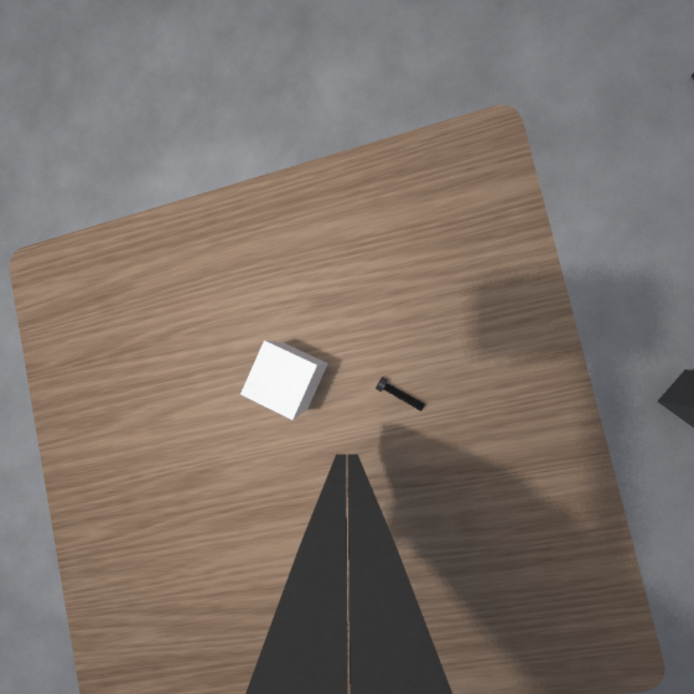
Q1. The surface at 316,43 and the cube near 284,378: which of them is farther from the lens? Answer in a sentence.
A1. Between the surface at 316,43 and the cube near 284,378, the object deeper in the scene is the surface at 316,43.

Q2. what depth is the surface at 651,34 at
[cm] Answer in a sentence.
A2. The surface at 651,34 appears at a camera distance of 18.8 centimetres.

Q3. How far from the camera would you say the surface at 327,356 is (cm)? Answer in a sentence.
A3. The surface at 327,356 lies at roughly 20.6 centimetres from the camera.

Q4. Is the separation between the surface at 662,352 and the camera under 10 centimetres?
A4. no

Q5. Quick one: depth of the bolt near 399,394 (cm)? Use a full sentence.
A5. The camera's distance to the bolt near 399,394 comes out to 19.3 centimetres.

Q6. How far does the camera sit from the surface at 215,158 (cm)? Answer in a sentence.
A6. The camera sees the surface at 215,158 at a depth of 22.0 centimetres.

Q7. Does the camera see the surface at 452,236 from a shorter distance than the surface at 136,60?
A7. yes

